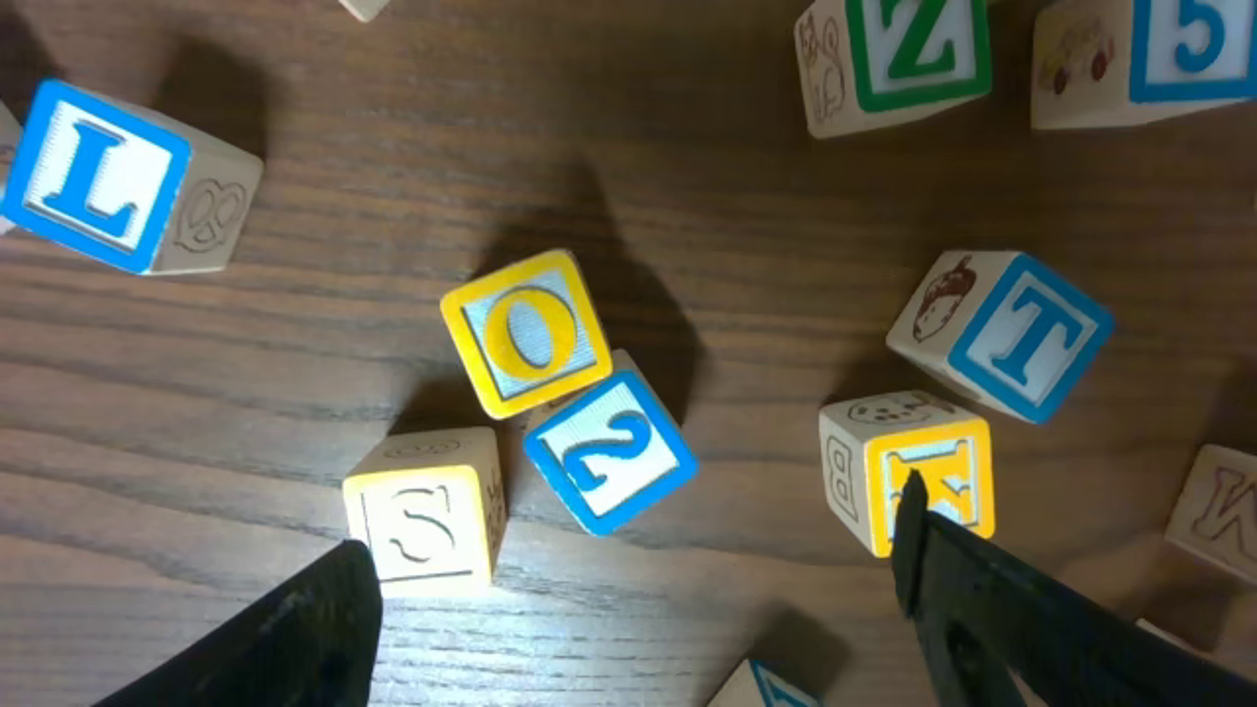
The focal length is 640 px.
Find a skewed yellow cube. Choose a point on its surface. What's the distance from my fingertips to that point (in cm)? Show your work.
Where the fingertips would meet: pixel (620, 584), depth: about 9.5 cm
Skewed yellow cube: pixel (521, 317), depth: about 13.5 cm
Forward = object depth - fingertip depth = 13.5 - 9.5 = 4.0 cm
Right of the fingertips: about -2.1 cm
Down from the fingertips: about -4.2 cm
Straight-line distance = sqrt(forward^2 + right^2 + down^2) = sqrt(4.0^2 + (-2.1)^2 + (-4.2)^2) = 6.2 cm
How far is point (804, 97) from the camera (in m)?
0.160
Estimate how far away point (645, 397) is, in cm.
14.0
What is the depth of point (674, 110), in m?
0.160
